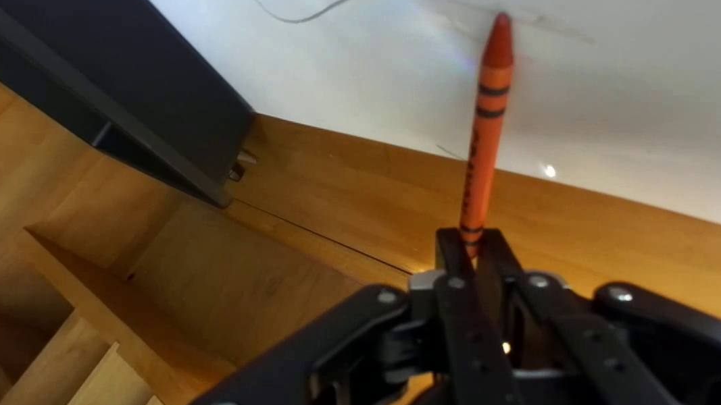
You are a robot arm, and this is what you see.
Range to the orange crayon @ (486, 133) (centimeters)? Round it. Depth: 13 cm.
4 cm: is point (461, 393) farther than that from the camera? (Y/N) Y.
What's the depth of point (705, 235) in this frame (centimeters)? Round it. 14 cm or so.
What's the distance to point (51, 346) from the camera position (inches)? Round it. It's 16 in away.
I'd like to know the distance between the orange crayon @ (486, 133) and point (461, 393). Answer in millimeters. Just about 76 mm.
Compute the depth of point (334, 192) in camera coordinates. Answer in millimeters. 307 mm from the camera.
